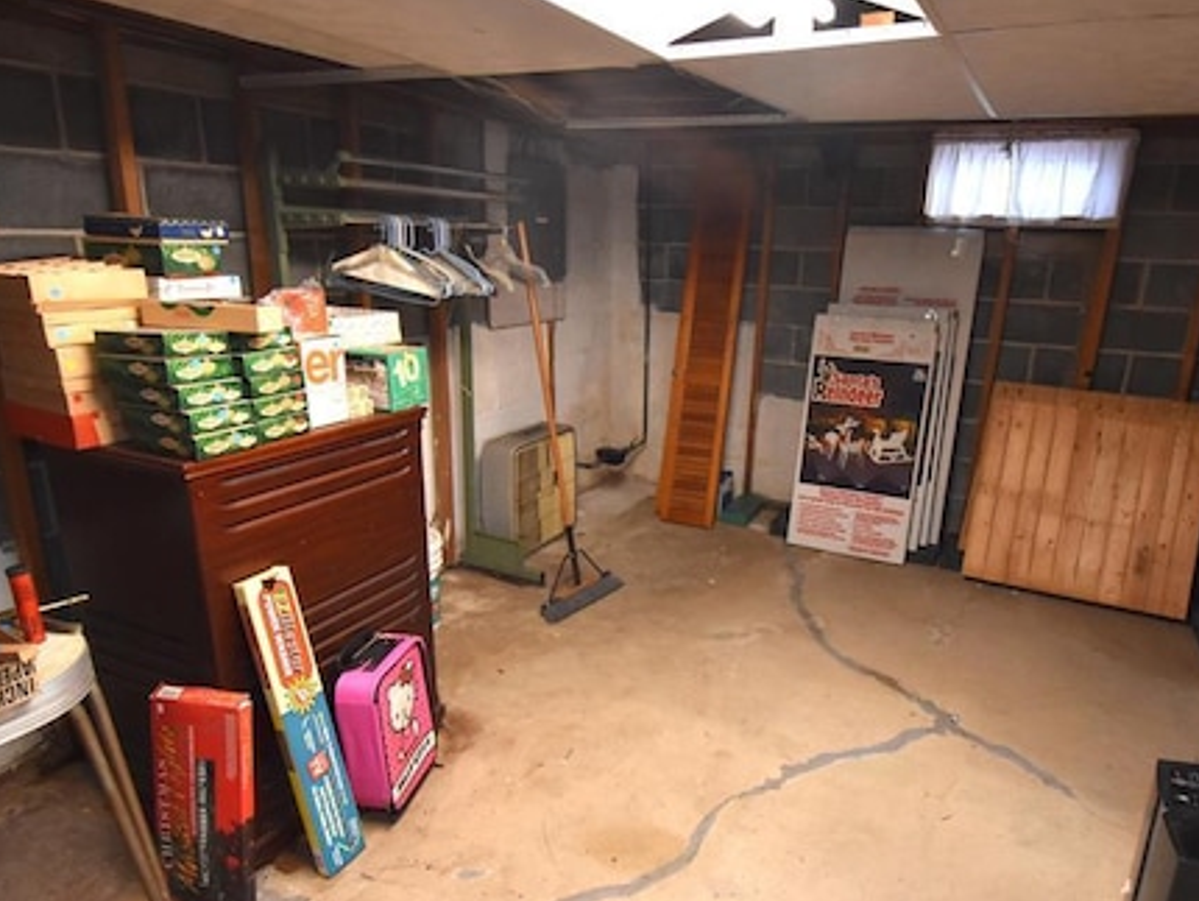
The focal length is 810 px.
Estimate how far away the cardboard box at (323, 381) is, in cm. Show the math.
Edge pixels: (318, 335), (330, 426)
Actual span ~ 23.8 cm
Apparent span = sqrt((330 - 318)**2 + (426 - 335)**2) = 92 px
Depth = focal length * actual span / apparent span = 810 * 23.8 / 92 = 209.5 cm
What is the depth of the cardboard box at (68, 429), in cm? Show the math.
Edge pixels: (8, 423), (116, 432)
Actual span ~ 26.0 cm
Apparent span = sqrt((116 - 8)**2 + (432 - 423)**2) = 108 px
Depth = focal length * actual span / apparent span = 810 * 26.0 / 108 = 195.0 cm
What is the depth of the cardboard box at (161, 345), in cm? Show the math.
Edge pixels: (93, 342), (229, 342)
Actual span ~ 30.3 cm
Apparent span = 229 - 93 = 136 px
Depth = focal length * actual span / apparent span = 810 * 30.3 / 136 = 180.5 cm
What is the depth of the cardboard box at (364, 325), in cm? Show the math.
Edge pixels: (329, 327), (401, 327)
Actual span ~ 21.8 cm
Apparent span = 401 - 329 = 72 px
Depth = focal length * actual span / apparent span = 810 * 21.8 / 72 = 245.2 cm
